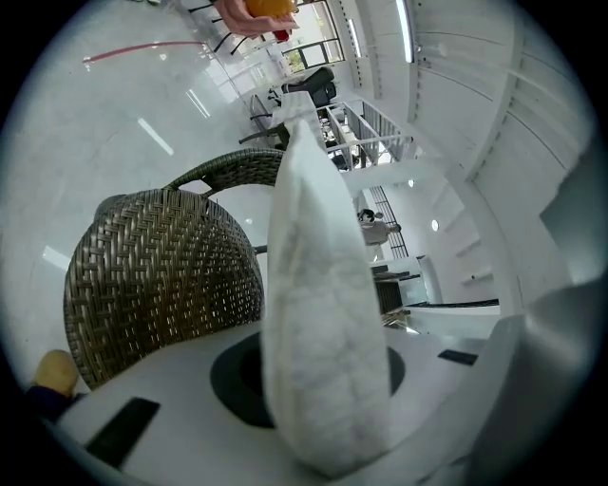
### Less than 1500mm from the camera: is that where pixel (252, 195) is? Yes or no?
Yes.

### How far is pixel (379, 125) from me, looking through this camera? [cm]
The estimated depth of pixel (379, 125) from the camera is 194.5cm.

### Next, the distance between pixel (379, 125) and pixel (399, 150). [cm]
The distance separating pixel (379, 125) and pixel (399, 150) is roughly 75.1cm.

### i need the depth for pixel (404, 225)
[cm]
Relative to the camera, pixel (404, 225) sits at a depth of 640.4cm.

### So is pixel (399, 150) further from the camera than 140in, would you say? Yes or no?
No.

